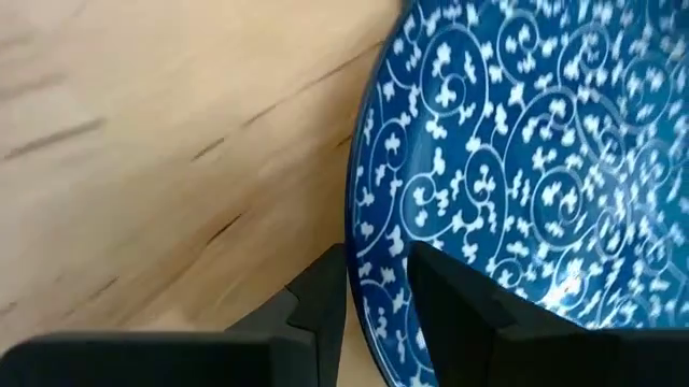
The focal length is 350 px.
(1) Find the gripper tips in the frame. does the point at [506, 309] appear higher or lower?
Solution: Lower.
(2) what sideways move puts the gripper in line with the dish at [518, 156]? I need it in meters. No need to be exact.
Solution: 0.06 m right.
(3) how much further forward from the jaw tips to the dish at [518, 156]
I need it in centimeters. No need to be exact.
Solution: 4 cm.
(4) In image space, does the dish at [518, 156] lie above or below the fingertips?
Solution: Above.
